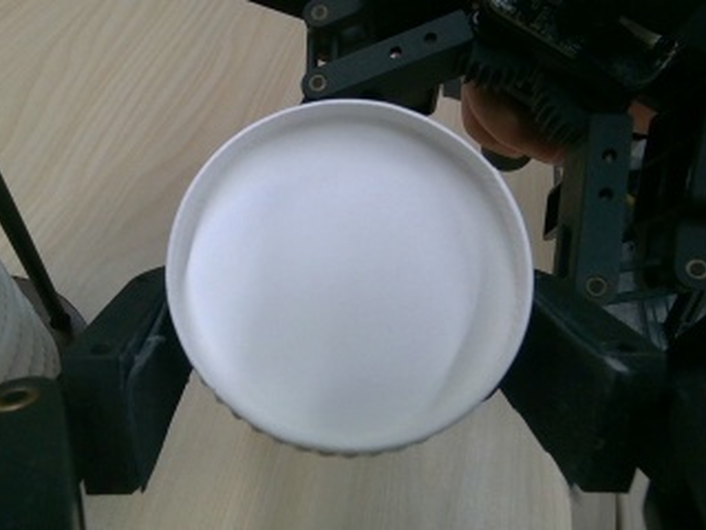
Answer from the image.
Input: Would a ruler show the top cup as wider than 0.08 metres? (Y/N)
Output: N.
